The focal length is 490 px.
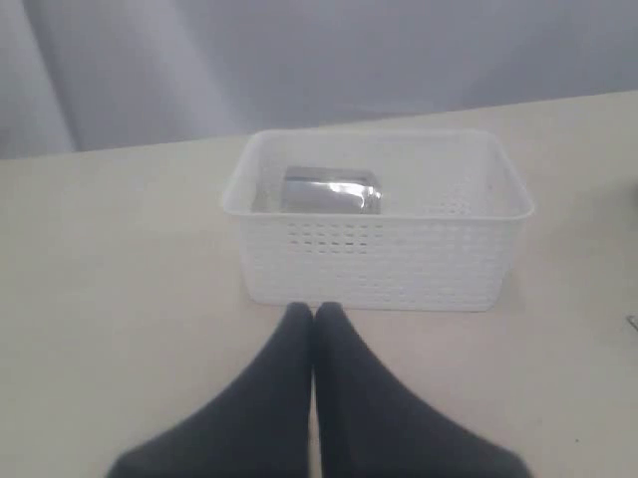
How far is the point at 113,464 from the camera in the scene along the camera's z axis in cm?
28.6

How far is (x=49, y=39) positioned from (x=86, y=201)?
0.22 m

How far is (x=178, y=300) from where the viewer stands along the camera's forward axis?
399 mm

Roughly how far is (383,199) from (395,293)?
134 millimetres

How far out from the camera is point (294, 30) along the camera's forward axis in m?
0.66

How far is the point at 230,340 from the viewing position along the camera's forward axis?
1.186 ft

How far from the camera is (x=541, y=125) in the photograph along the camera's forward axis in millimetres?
666

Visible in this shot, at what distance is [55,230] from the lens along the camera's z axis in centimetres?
49.0

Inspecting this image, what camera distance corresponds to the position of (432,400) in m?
0.31

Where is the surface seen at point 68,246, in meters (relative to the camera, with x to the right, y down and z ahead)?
(-0.235, 0.028, 0.467)

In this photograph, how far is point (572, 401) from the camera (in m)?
0.31

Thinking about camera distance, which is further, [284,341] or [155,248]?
[155,248]

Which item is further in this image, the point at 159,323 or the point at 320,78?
the point at 320,78

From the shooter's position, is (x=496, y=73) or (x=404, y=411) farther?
(x=496, y=73)

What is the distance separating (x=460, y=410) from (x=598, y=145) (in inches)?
17.70

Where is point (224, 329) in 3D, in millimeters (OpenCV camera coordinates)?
(-70, 85, 370)

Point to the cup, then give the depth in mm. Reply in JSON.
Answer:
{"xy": [331, 192], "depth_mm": 440}

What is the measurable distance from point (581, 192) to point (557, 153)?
0.305 ft
